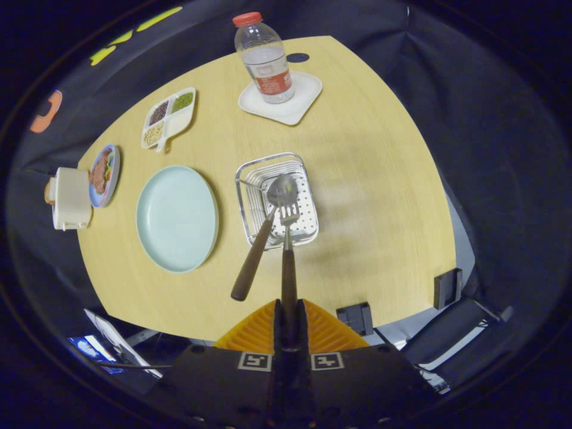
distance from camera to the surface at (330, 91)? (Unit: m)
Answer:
0.277 m.
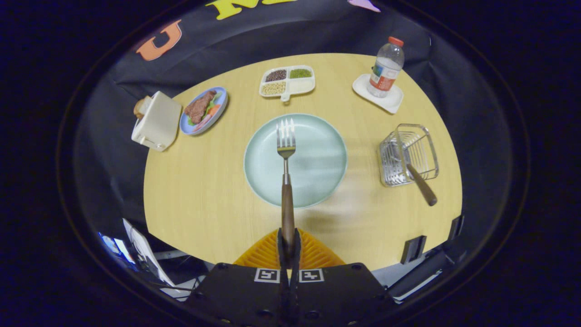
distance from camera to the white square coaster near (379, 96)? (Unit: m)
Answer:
0.293 m.
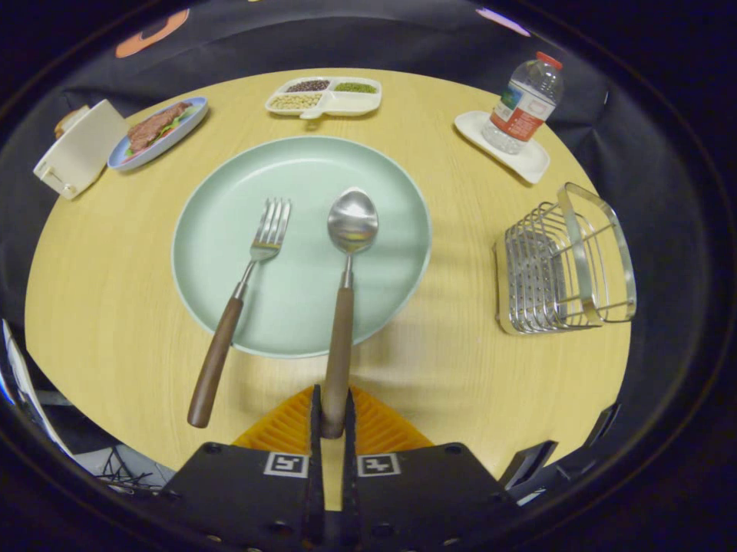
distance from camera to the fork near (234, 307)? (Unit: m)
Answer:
0.133 m.
